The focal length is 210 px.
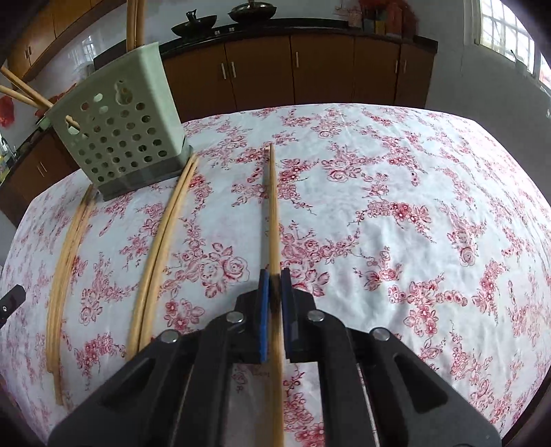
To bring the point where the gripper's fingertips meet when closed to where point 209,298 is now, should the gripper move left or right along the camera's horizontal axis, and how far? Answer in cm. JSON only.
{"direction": "left", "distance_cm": 4.4}

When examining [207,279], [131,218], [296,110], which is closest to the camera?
[207,279]

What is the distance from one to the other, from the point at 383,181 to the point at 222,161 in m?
0.168

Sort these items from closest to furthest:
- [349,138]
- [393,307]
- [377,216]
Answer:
[393,307], [377,216], [349,138]

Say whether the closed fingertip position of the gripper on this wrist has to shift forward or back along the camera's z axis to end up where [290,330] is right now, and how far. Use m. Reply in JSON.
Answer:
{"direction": "back", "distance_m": 0.057}

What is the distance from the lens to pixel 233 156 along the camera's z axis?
22.3 centimetres

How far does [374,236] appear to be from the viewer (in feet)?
0.481

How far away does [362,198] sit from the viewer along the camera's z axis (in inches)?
6.76

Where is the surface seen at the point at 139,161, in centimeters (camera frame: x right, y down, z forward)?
(-14.5, -6.7, 18.6)

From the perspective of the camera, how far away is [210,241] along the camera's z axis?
15.6 cm

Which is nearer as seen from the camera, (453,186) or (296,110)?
(453,186)

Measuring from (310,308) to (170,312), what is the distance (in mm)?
97

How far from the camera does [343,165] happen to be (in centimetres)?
20.0

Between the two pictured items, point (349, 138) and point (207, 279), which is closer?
point (207, 279)

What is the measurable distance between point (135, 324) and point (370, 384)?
0.145m

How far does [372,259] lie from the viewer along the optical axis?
136 millimetres

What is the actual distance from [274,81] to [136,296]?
1.365 meters

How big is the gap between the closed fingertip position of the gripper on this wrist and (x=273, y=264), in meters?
0.013

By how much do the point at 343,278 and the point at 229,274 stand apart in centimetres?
7.6

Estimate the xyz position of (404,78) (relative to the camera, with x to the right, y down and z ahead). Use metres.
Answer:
(0.976, -1.101, 1.084)

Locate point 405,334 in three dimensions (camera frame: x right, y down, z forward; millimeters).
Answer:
(81, 68, 100)

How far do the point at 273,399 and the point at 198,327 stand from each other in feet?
0.212

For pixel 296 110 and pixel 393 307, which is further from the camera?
pixel 296 110

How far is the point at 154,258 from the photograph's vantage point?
0.480 ft

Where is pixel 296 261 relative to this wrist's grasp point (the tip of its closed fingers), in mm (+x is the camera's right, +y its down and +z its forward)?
(14, -11, 11)

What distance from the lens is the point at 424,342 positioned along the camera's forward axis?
0.094 meters

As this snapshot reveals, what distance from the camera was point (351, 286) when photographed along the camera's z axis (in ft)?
0.413
